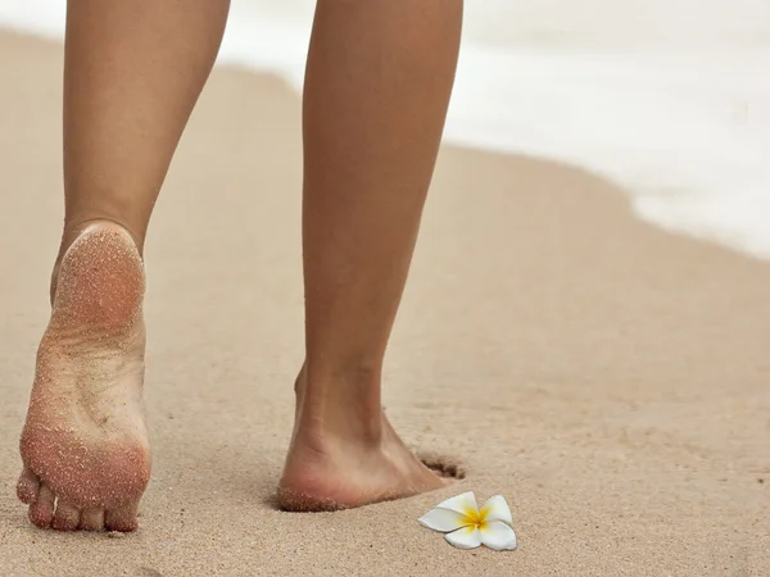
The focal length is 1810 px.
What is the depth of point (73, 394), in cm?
120.6
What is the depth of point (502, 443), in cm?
162.4
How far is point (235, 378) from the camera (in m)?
1.783
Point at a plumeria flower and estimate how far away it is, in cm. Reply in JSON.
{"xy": [474, 522], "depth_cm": 131.3}
